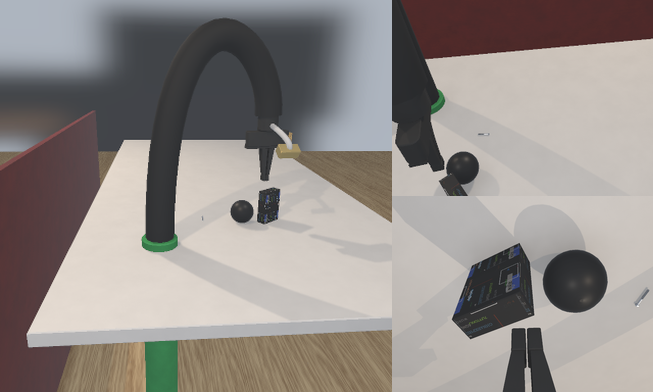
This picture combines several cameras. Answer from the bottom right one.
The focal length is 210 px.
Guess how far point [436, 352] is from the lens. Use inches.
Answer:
About 13.4 in.
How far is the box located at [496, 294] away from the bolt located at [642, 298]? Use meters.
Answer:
About 0.208 m.
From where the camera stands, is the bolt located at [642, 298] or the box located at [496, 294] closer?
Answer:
The box.
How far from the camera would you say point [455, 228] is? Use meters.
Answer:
About 0.223 m.
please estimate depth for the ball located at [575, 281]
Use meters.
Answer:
About 0.192 m.
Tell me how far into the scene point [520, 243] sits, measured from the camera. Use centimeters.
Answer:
About 23.3 cm.
